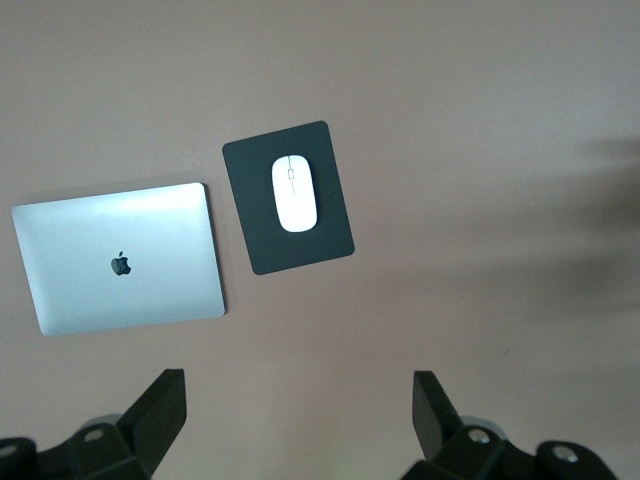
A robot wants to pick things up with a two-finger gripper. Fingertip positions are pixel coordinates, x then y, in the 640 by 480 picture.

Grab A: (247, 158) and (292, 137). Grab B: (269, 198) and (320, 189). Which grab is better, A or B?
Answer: B

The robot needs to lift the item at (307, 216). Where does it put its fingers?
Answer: [[269, 197], [320, 190]]

